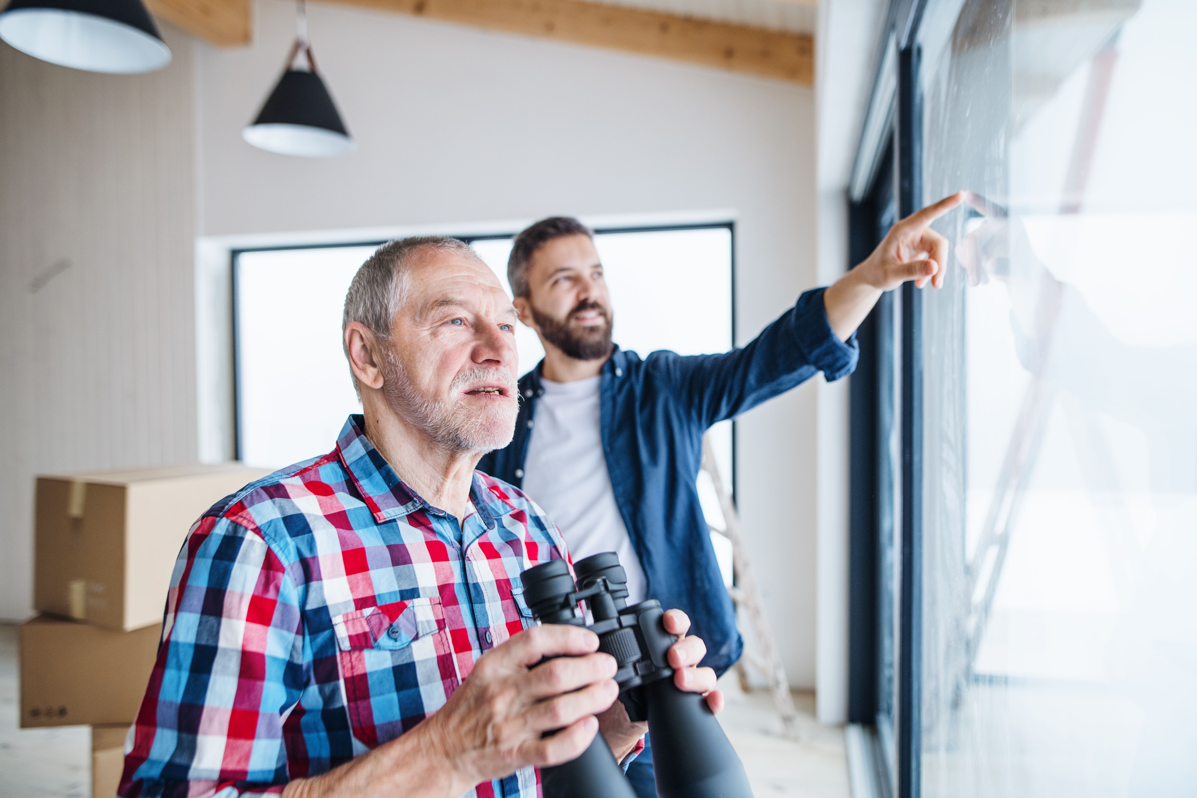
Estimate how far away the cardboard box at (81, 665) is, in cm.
172.4
